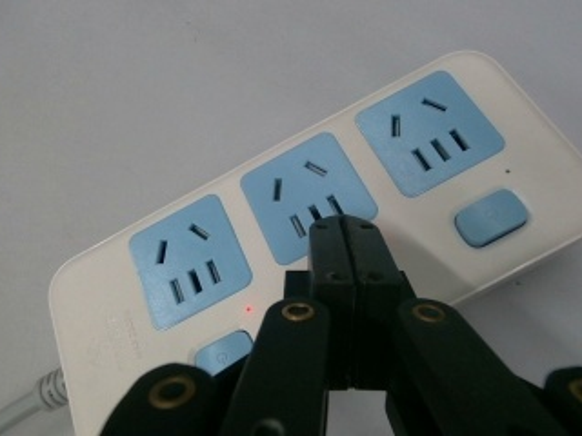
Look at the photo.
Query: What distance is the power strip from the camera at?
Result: 5 inches.
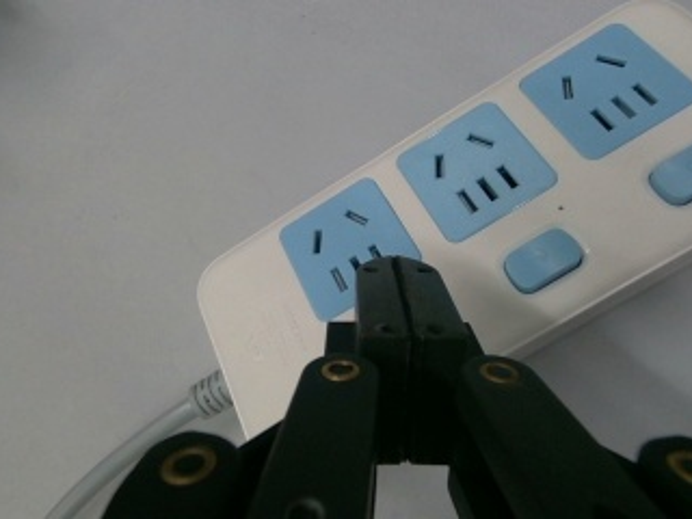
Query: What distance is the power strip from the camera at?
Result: 5 inches.
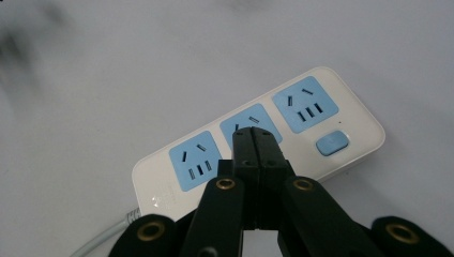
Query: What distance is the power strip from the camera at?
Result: 6 inches.
